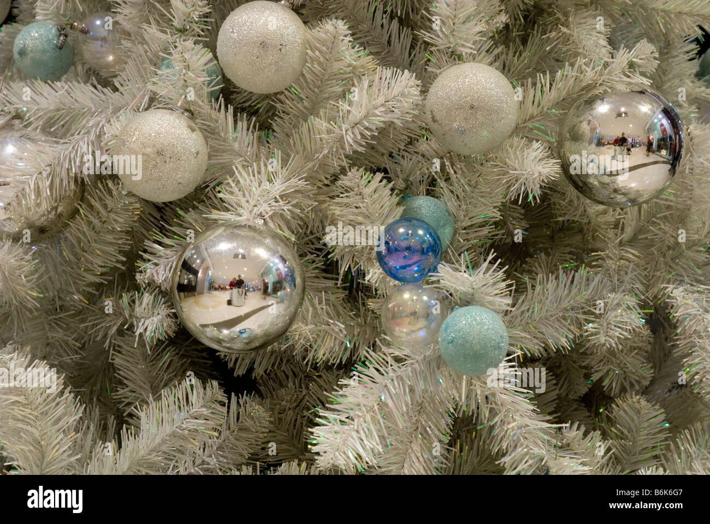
Input: In three-dimensional space, how far apart are the silver mirrored bauble at [238, 285] and the purple and blue ornament at [409, 250], in mm?
Output: They're about 193 mm apart.
Input: What is the depth value of the blue glitter bauble at [473, 340], in mm?
Output: Looks like 979 mm.
Input: In three-dimensional space, how far apart are the blue glitter bauble at [473, 340] and the point at [240, 51], in mm?
Output: About 405 mm, straight-line.
Input: What distance separates the purple and blue ornament at [409, 250] from the camera, in mm?
Output: It's about 1053 mm away.
